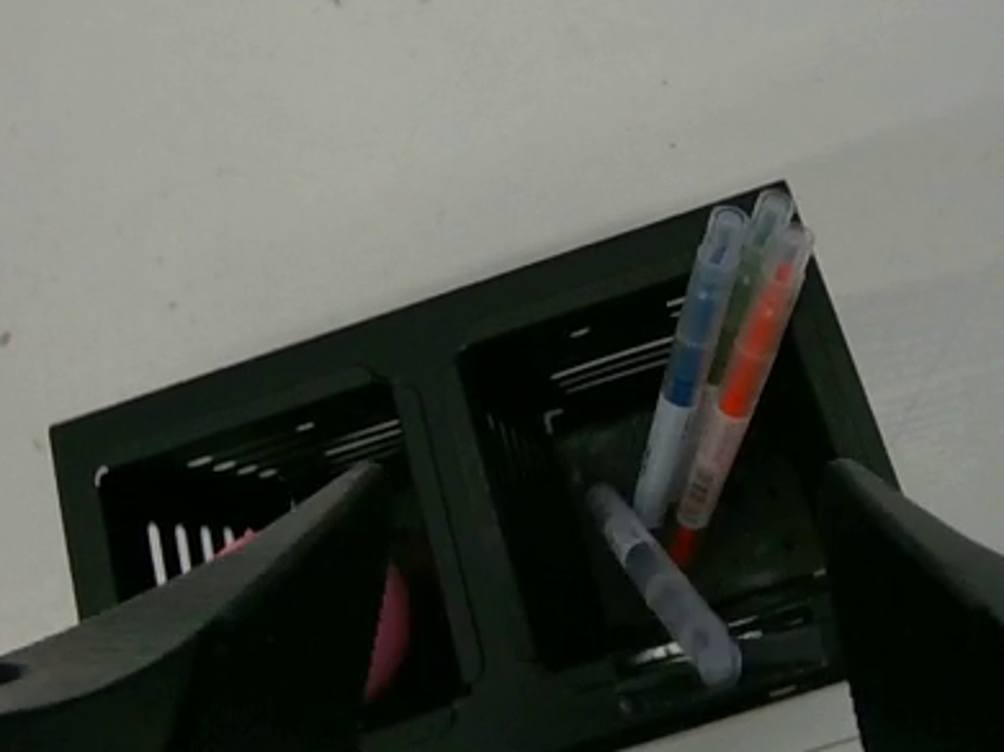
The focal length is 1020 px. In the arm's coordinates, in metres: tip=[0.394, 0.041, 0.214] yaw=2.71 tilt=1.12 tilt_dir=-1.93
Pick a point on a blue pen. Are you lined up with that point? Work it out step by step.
Blue pen: pixel (691, 356)
Going straight down, the gripper lands at: (682, 522)
Gap right in the image ≈ 0.006 m
Gap up in the image ≈ 0.035 m
Image right, in the arm's axes = (cos(yaw), sin(yaw)) = (cos(2.71), sin(2.71)) = (-0.908, 0.418)
Image up, in the arm's axes = (-sin(yaw), cos(yaw)) = (-0.418, -0.908)
Move = gap right * image right + gap up * image up = 0.006 * (-0.908, 0.418) + 0.035 * (-0.418, -0.908) = (-0.020, -0.029) m
New position = tip + move = (0.394, 0.041) + (-0.020, -0.029) = (0.374, 0.012) m
Length of the move = sqrt((-0.020)^2 + (-0.029)^2) = 0.035 m
Lined up (within 0.02 m)? 0.035 >= 0.02, so no
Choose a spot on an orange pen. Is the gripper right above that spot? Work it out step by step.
Orange pen: pixel (747, 369)
Going straight down, the gripper lands at: (682, 522)
Gap right in the image ≈ 0.020 m
Gap up in the image ≈ 0.031 m
Image right, in the arm's axes = (cos(yaw), sin(yaw)) = (cos(2.71), sin(2.71)) = (-0.908, 0.418)
Image up, in the arm's axes = (-sin(yaw), cos(yaw)) = (-0.418, -0.908)
Move = gap right * image right + gap up * image up = 0.020 * (-0.908, 0.418) + 0.031 * (-0.418, -0.908) = (-0.031, -0.020) m
New position = tip + move = (0.394, 0.041) + (-0.031, -0.020) = (0.363, 0.021) m
Length of the move = sqrt((-0.031)^2 + (-0.020)^2) = 0.037 m
Lined up (within 0.02 m)? 0.037 >= 0.02, so no
